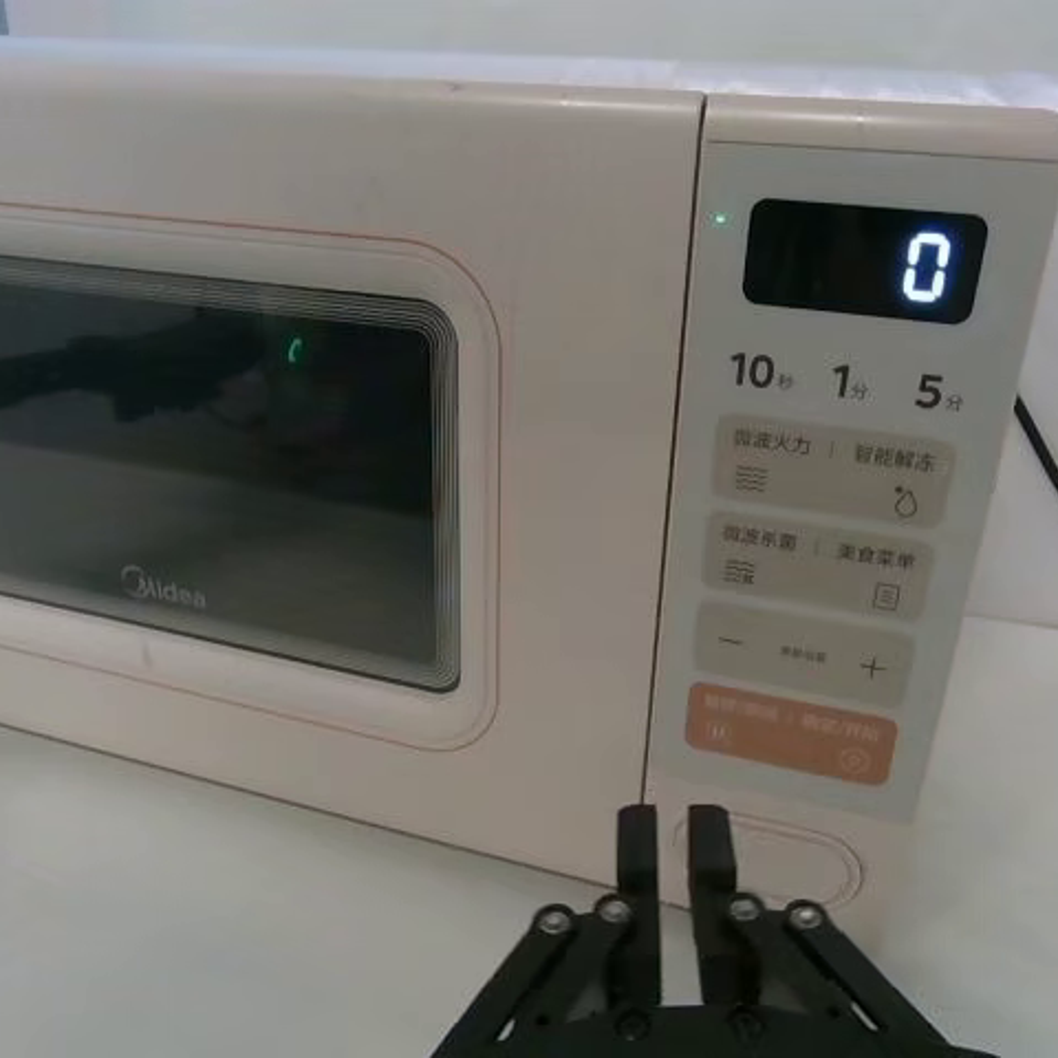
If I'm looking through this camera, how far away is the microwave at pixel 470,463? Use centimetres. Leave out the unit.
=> 25.0
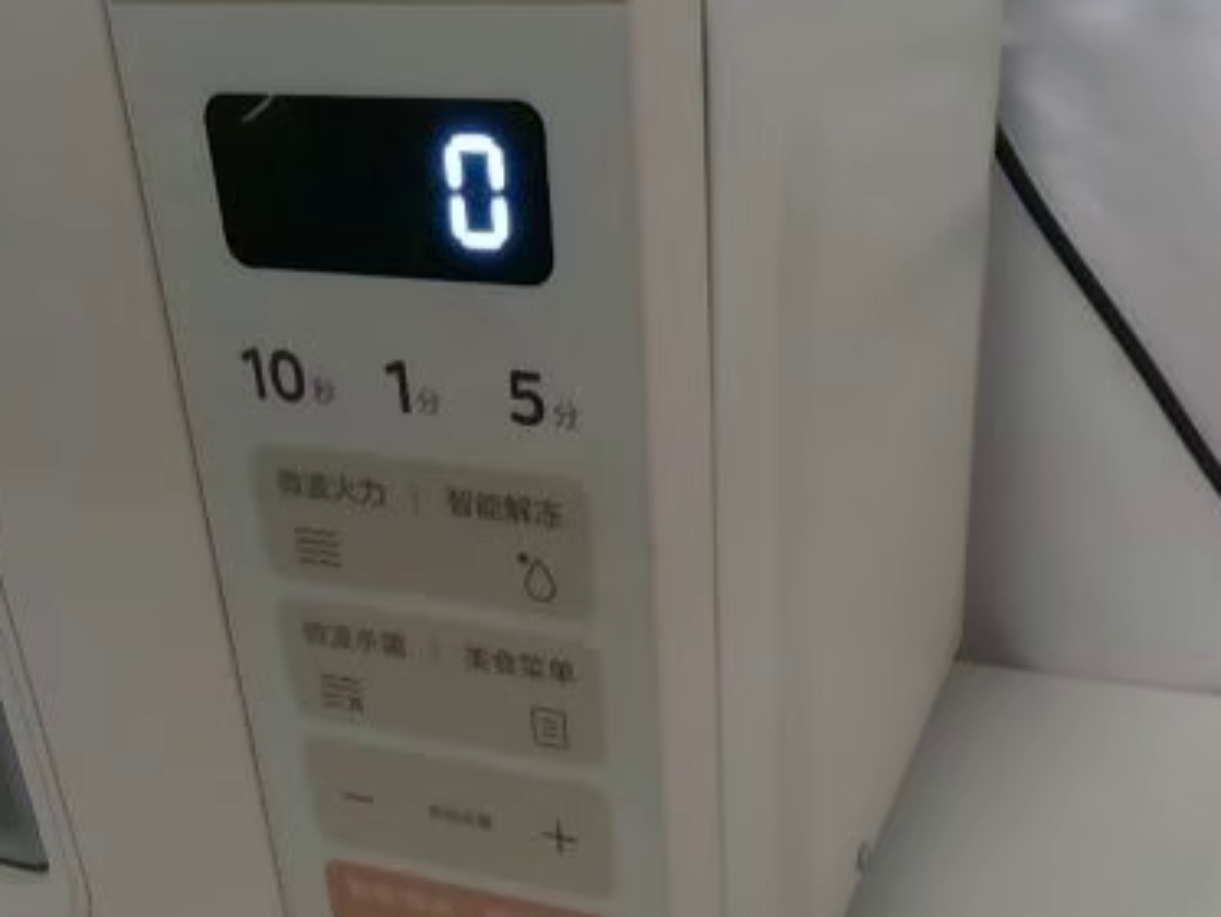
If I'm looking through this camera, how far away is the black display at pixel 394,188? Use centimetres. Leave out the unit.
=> 17.6
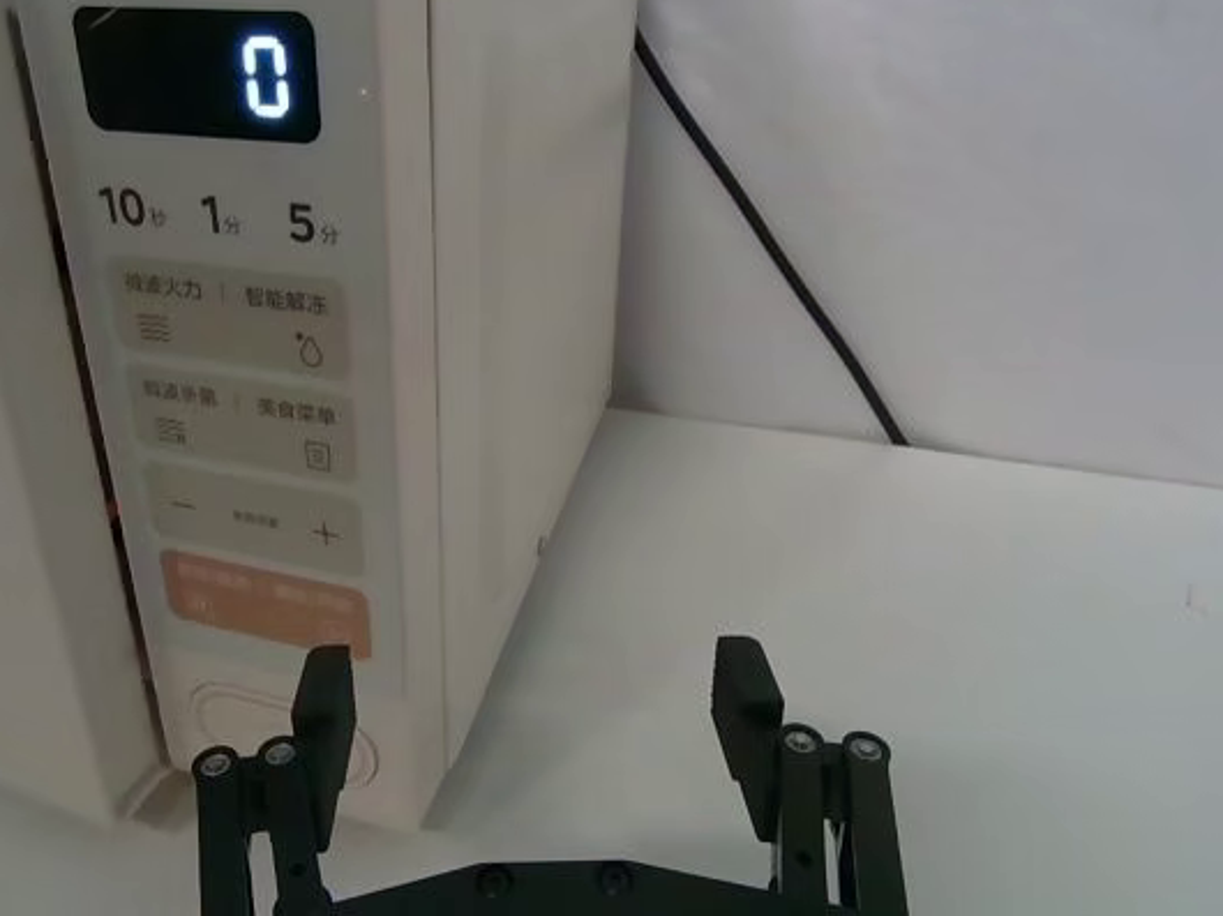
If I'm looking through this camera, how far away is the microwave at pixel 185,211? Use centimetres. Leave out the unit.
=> 19.0
